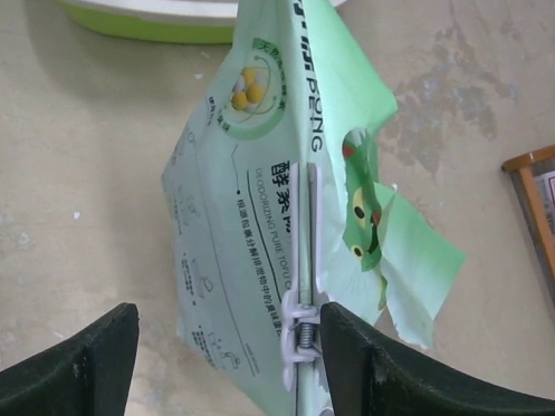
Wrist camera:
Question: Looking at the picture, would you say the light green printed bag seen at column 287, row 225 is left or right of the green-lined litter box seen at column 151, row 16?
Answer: Right

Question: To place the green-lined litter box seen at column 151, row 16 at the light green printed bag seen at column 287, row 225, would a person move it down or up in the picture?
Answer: Down

